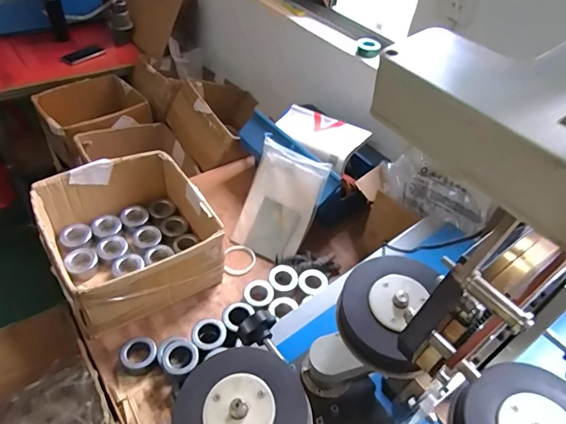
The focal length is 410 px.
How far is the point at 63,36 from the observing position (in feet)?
5.10

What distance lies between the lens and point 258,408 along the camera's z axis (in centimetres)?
41.2

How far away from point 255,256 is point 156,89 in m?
0.81

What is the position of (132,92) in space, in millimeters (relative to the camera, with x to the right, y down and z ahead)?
(-541, -431, 1477)

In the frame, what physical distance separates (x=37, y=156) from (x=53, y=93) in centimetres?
33.0

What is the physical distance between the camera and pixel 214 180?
1.23 meters

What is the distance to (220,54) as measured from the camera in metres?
1.87

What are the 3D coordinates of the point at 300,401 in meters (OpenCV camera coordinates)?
(0.017, 0.186, 0.413)

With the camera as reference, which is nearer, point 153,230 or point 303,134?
point 153,230

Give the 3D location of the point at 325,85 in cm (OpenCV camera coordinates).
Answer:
(21.0, -62.2, 201.4)

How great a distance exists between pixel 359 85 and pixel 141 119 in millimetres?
1063

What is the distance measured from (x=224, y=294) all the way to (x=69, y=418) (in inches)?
17.63

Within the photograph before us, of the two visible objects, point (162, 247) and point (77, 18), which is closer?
point (162, 247)

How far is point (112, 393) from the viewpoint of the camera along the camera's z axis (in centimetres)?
78.5

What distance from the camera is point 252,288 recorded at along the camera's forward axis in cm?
95.0

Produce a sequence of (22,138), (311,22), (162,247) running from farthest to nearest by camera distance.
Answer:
(22,138), (311,22), (162,247)

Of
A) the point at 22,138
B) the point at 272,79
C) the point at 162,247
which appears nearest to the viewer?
the point at 162,247

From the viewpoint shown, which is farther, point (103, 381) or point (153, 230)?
point (153, 230)

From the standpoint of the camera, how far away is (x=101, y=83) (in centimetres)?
149.3

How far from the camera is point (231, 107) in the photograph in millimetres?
1568

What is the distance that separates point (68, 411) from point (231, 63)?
1.52m

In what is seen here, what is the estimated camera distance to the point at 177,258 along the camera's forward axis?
81.5 cm

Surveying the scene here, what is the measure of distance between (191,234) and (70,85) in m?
0.84
